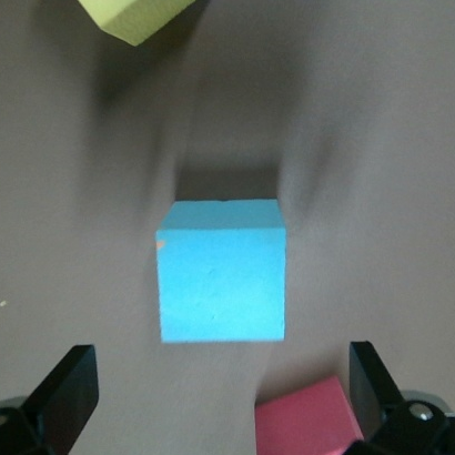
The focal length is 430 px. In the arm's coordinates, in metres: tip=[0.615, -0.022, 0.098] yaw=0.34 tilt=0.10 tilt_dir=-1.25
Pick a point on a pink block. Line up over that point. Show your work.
Pink block: at (310, 424)
Where the gripper would land: (229, 300)
Error right in the picture ≈ 0.045 m
Error up in the picture ≈ -0.092 m
Picture right, in the arm's axes = (cos(yaw), sin(yaw)) = (cos(0.34), sin(0.34)) = (0.943, 0.333)
Picture up, in the arm's axes = (-sin(yaw), cos(yaw)) = (-0.333, 0.943)
Move = error right × picture right + error up × picture up = 0.045 × (0.943, 0.333) + (-0.092) × (-0.333, 0.943) = (0.073, -0.072) m
New position = tip + move = (0.615, -0.022) + (0.073, -0.072) = (0.688, -0.094) m
Distance to move = √(0.073² + (-0.072)²) = 0.103 m
Lined up before the move (within 0.02 m)? 0.103 ≥ 0.02, so no
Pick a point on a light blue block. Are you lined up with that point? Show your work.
Light blue block: at (221, 249)
Where the gripper would land: (229, 300)
Error right in the picture ≈ -0.003 m
Error up in the picture ≈ 0.025 m
Picture right, in the arm's axes = (cos(yaw), sin(yaw)) = (cos(0.34), sin(0.34)) = (0.943, 0.333)
Picture up, in the arm's axes = (-sin(yaw), cos(yaw)) = (-0.333, 0.943)
Move = error right × picture right + error up × picture up = -0.003 × (0.943, 0.333) + 0.025 × (-0.333, 0.943) = (-0.011, 0.023) m
New position = tip + move = (0.615, -0.022) + (-0.011, 0.023) = (0.604, 0.001) m
Distance to move = √((-0.011)² + 0.023²) = 0.025 m
Lined up (within 0.02 m)? 0.025 ≥ 0.02, so no
